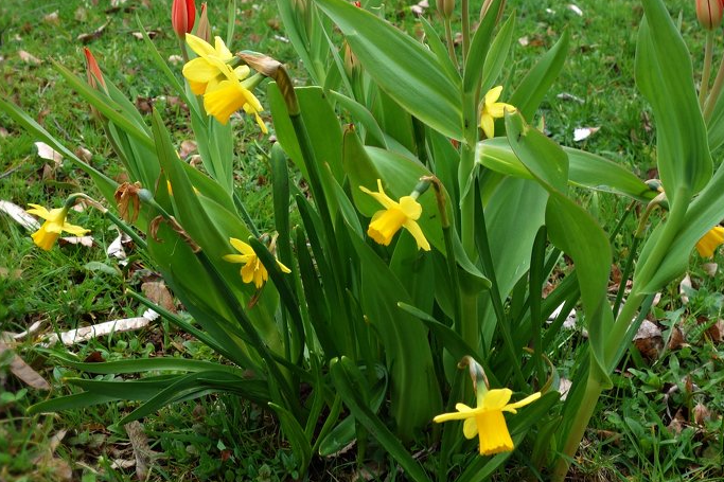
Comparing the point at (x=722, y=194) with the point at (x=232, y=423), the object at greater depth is the point at (x=232, y=423).
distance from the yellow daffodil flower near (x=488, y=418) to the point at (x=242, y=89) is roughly 197 mm
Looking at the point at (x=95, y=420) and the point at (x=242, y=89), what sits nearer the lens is the point at (x=242, y=89).
